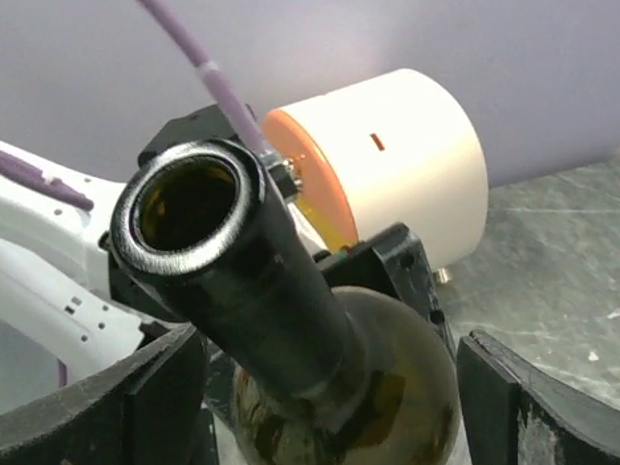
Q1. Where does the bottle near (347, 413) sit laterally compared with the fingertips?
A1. Probably 3 mm to the right.

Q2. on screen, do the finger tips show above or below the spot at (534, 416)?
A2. The finger tips appear above the spot at (534, 416) in the photo.

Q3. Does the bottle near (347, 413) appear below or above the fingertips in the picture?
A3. In the picture, the bottle near (347, 413) is below the fingertips.

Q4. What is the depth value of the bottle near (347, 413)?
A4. 164 mm, roughly.

